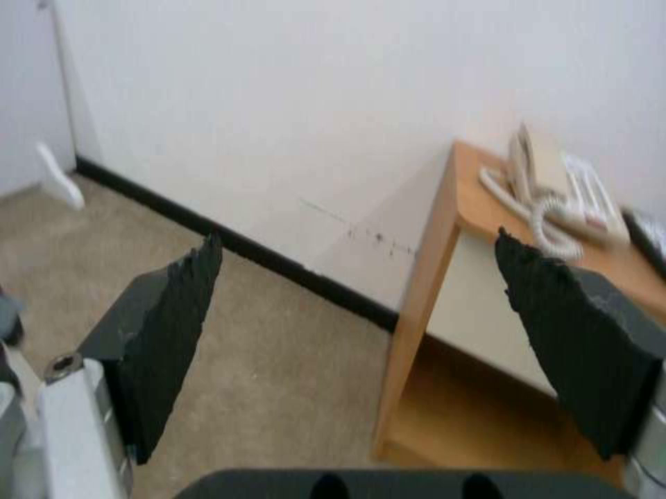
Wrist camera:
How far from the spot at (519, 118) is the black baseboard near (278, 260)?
Best guess: 65.2cm.
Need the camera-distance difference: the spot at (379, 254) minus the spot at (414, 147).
By about 13.1cm.
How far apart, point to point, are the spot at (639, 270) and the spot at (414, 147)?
About 42.9cm, straight-line.
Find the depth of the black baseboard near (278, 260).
Looks like 98.2cm.
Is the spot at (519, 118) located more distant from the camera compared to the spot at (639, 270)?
Yep
